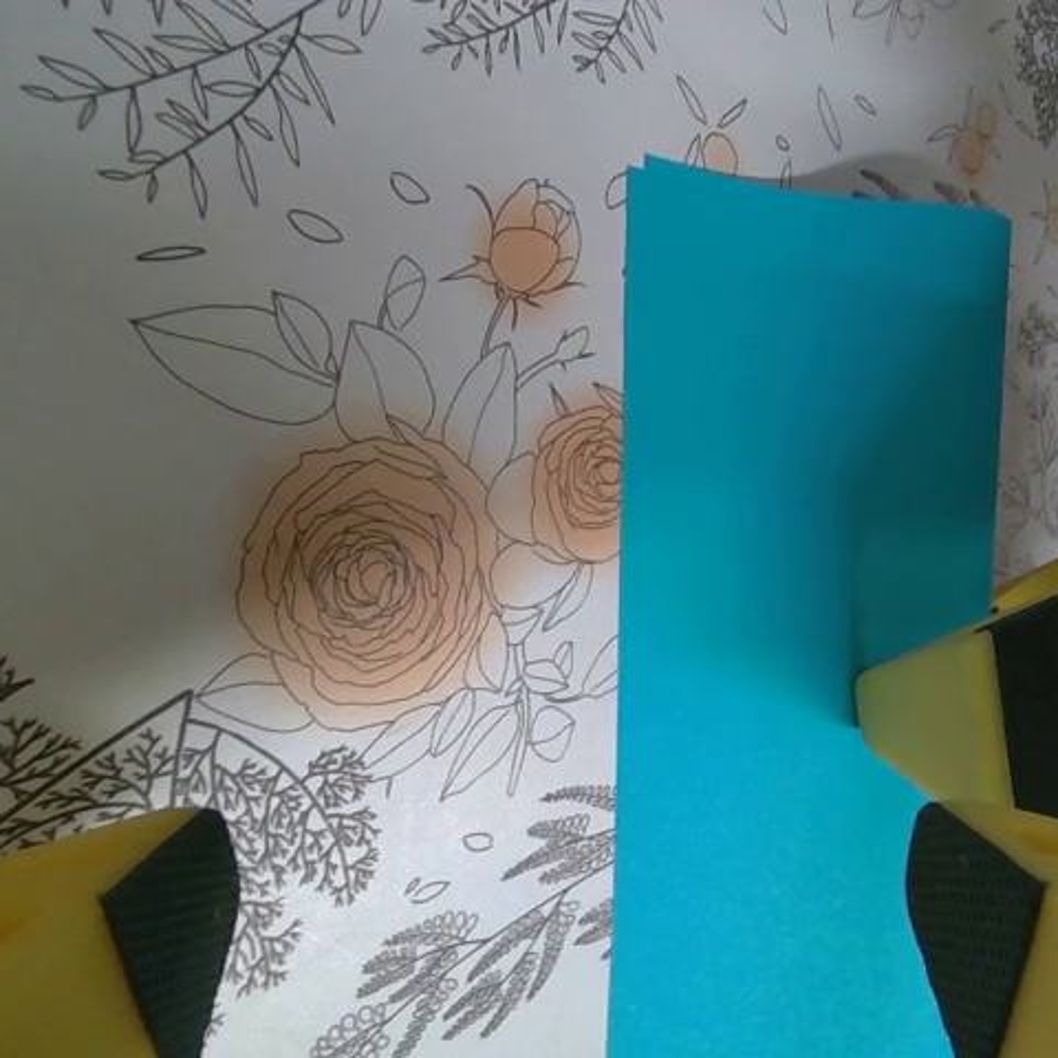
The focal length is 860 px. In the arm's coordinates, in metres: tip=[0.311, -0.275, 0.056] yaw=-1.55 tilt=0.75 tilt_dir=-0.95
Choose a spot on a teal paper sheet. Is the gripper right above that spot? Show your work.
Teal paper sheet: at (814, 336)
Going straight down, the gripper lands at: (400, 755)
Error right in the image ≈ 0.087 m
Error up in the image ≈ 0.067 m
Image right, in the arm's axes = (cos(yaw), sin(yaw)) = (cos(-1.55), sin(-1.55)) = (0.021, -1.000)
Image up, in the arm's axes = (-sin(yaw), cos(yaw)) = (1.000, 0.021)
Move = error right × image right + error up × image up = 0.087 × (0.021, -1.000) + 0.067 × (1.000, 0.021) = (0.069, -0.086) m
Target = tip + move = (0.311, -0.275) + (0.069, -0.086) = (0.380, -0.361) m
Distance to move = √(0.069² + (-0.086)²) = 0.110 m
Lined up (within 0.02 m)? 0.110 ≥ 0.02, so no
